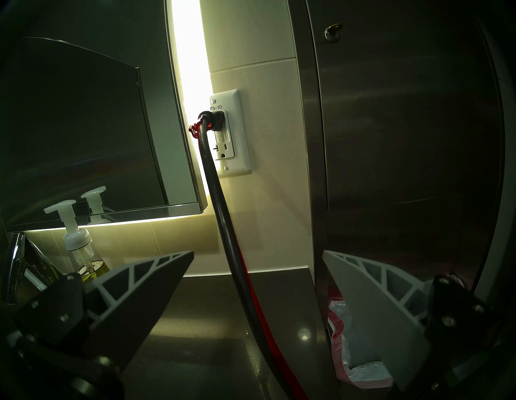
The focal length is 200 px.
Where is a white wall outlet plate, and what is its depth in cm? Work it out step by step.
Pixel: (228, 143)
Edge pixels: (219, 93), (233, 176)
Size in pixels = sqrt((233 - 219)^2 + (176 - 93)^2) = 84 px
True size ≈ 12.1 cm
Depth = focal length * true size / size in pixels = 200 * 12.1 / 84 = 28.8 cm
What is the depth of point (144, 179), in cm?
26.0
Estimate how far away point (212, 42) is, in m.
0.247
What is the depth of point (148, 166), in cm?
25.3
